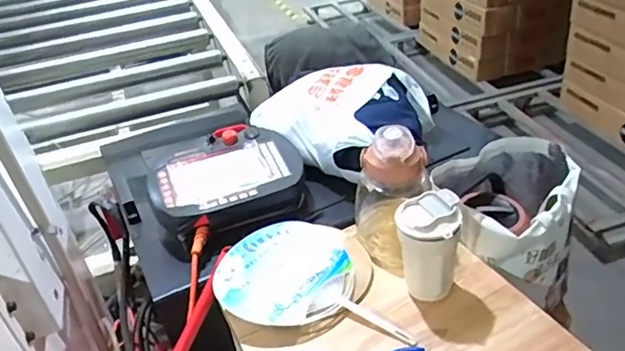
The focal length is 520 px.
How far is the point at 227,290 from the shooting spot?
0.78m

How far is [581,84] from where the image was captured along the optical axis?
2052 mm

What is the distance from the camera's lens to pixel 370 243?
88.0 cm

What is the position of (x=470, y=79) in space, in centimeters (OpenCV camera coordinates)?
(74.5, -45.4, 246.4)

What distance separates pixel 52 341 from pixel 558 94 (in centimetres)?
204.0

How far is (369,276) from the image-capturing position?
0.82 metres

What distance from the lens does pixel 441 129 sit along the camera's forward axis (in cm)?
115.9

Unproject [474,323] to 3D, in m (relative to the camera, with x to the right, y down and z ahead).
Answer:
(0.231, 0.211, 0.741)

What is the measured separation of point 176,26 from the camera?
5.929 ft

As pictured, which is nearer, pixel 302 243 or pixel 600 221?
pixel 302 243

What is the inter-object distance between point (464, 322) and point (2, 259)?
2.133ft

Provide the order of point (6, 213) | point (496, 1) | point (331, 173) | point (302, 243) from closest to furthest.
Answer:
point (6, 213), point (302, 243), point (331, 173), point (496, 1)

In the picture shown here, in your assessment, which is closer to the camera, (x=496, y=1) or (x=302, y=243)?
(x=302, y=243)

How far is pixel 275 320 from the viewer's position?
28.90 inches

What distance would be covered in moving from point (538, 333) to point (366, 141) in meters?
0.40

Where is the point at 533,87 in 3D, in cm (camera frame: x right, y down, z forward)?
(97.7, -38.8, 230.2)

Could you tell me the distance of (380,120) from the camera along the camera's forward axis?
3.185 feet

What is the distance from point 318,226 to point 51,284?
450 mm

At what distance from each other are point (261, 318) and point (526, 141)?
618 mm

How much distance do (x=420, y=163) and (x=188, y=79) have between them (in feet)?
6.28

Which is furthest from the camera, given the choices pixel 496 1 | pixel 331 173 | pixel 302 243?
pixel 496 1

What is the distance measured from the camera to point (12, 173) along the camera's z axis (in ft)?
2.51

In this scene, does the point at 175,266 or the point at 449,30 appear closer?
the point at 175,266
